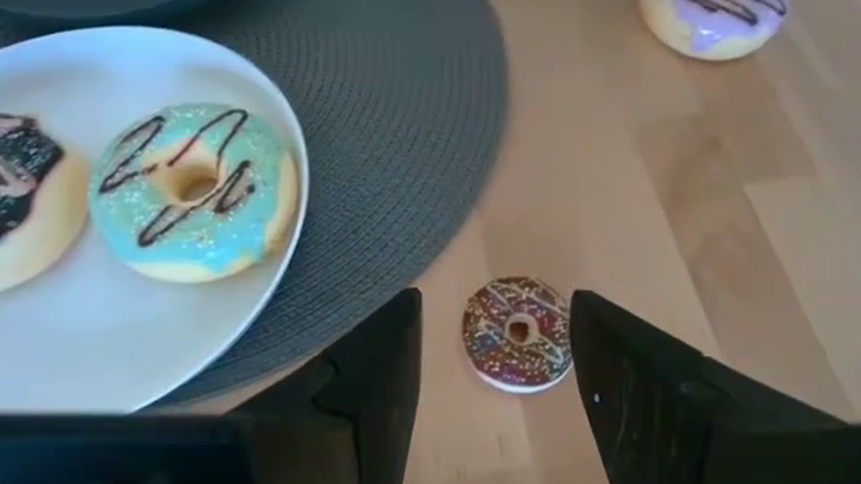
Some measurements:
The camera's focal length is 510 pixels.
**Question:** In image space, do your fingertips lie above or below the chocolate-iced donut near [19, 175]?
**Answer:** Below

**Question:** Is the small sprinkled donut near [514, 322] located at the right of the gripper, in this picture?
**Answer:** Yes

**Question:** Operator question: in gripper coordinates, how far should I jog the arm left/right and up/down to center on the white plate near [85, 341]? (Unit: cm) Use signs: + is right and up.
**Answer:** (-16.3, -5.7)

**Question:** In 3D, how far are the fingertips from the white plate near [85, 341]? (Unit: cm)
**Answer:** 19.1

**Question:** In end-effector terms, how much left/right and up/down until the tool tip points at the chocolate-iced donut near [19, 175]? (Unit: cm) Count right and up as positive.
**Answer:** (-18.6, 0.8)

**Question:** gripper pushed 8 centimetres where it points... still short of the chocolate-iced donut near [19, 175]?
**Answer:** Yes

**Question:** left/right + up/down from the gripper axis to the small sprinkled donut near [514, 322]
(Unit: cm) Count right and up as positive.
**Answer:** (1.4, -5.1)

